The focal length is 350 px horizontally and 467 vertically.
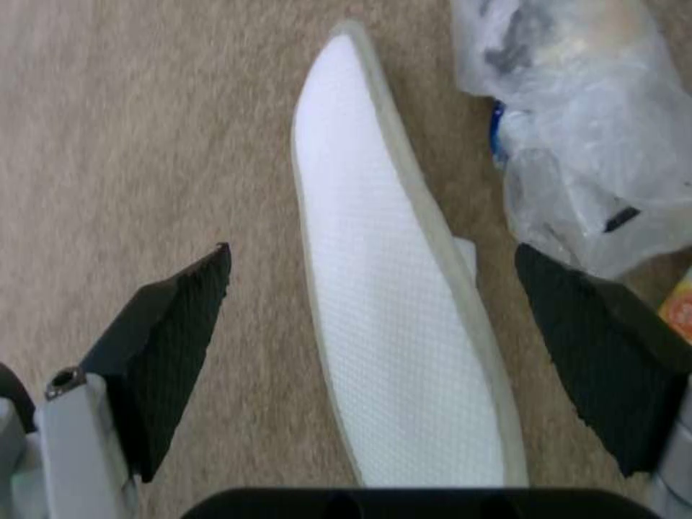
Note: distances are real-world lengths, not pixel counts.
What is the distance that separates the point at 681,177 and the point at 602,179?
2.6 centimetres

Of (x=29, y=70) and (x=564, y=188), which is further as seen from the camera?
(x=29, y=70)

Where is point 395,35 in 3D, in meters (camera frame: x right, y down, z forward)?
(0.033, -0.114, 0.234)

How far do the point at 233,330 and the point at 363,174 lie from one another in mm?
142

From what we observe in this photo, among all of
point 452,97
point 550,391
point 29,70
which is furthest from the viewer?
point 29,70

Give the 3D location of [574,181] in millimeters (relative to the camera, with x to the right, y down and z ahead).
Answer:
(95, -24, 142)

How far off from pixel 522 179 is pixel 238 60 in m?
0.25

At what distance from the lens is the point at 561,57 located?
0.14 m

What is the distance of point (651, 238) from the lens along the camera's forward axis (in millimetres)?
140

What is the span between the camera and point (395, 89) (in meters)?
0.23

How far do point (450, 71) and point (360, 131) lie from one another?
7.2 centimetres

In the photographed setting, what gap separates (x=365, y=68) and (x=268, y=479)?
20.2 centimetres

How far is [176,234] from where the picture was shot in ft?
0.99

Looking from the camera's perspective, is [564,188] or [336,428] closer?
[564,188]

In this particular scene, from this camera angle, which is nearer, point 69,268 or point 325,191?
point 325,191

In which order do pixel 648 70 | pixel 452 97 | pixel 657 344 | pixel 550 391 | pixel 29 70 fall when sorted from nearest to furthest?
pixel 657 344
pixel 648 70
pixel 550 391
pixel 452 97
pixel 29 70

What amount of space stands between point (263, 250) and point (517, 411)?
0.18 metres

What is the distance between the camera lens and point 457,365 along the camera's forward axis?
147 mm

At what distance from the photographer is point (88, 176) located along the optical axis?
38.0 cm

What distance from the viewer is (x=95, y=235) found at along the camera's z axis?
0.36 m

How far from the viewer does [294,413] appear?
0.23 meters

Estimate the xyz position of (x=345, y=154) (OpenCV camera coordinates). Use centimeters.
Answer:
(0.0, -4.2, 18.7)

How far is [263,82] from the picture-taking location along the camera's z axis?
0.28 metres
